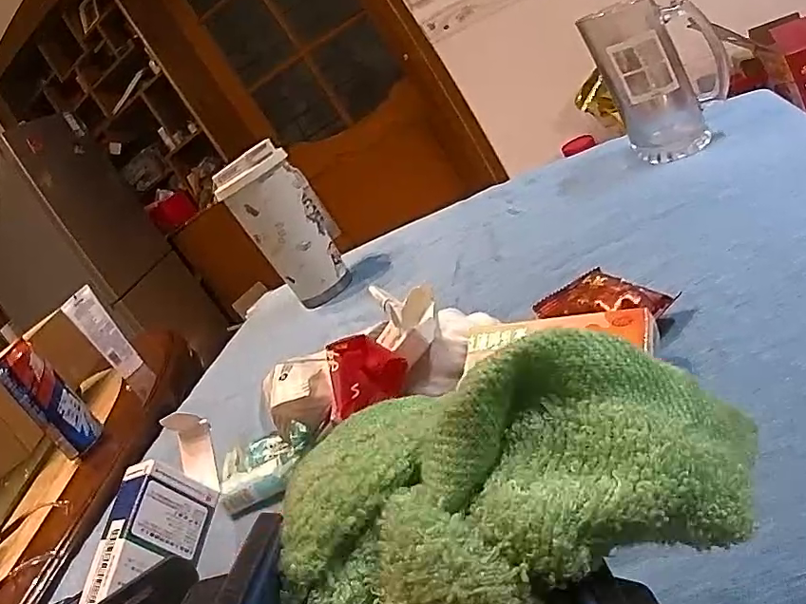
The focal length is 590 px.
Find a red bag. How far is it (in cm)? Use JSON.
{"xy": [365, 373], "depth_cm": 31.6}
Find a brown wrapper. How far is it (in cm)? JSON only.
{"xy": [597, 292], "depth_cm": 31.0}
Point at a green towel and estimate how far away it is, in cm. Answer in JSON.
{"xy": [438, 523], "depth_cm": 9.8}
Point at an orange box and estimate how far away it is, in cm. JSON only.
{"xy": [634, 322], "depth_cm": 26.3}
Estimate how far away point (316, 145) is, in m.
2.483
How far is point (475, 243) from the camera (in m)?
0.545
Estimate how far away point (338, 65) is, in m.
2.262
